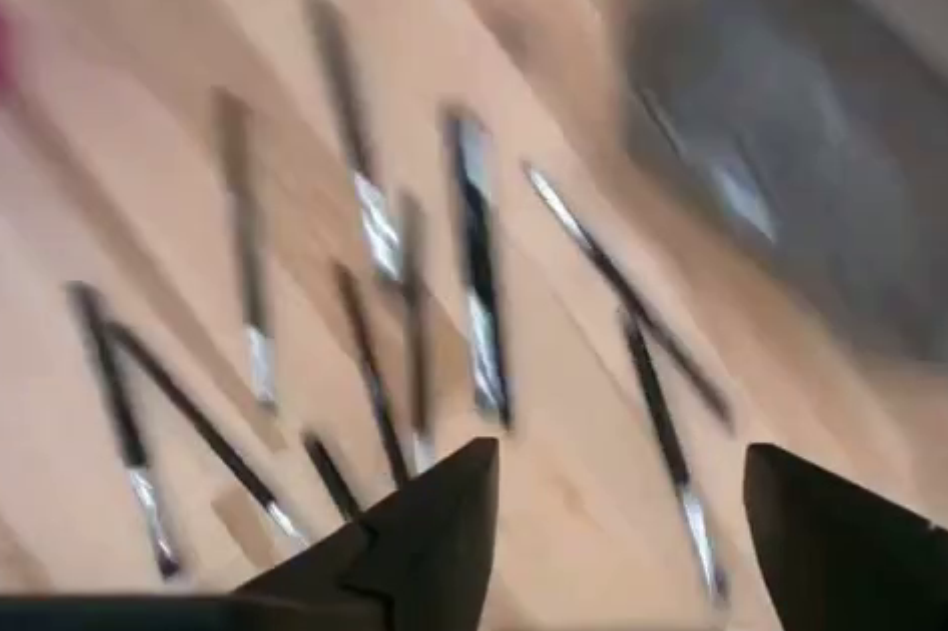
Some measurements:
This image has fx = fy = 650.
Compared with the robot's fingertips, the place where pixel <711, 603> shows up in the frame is lower.
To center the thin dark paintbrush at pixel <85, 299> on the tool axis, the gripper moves 21.9 cm to the left and 2.0 cm down.
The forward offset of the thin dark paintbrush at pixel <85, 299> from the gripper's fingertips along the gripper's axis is 17.5 cm.
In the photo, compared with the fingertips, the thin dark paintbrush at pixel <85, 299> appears higher.
